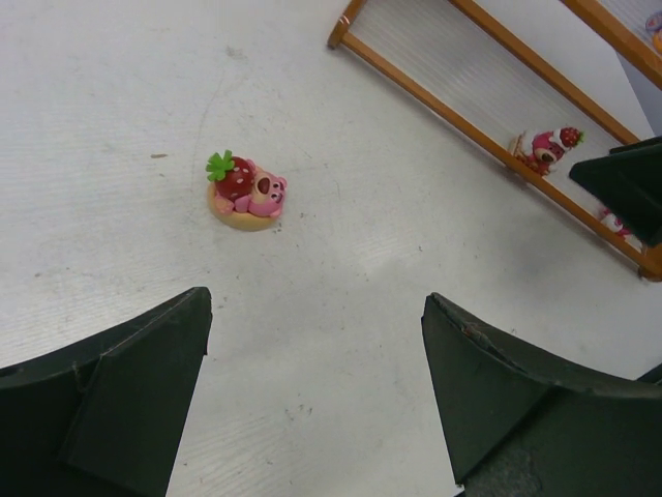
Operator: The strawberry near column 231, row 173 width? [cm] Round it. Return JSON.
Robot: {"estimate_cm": 4}
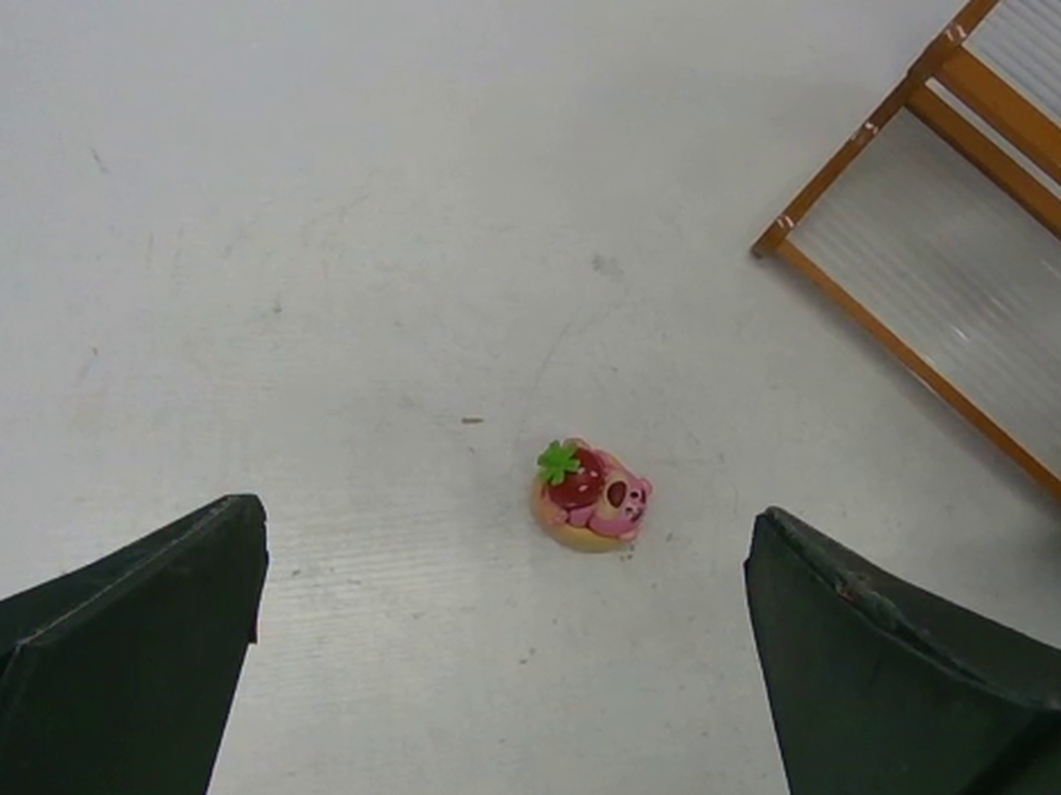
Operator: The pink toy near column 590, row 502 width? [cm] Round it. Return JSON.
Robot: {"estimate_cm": 6}
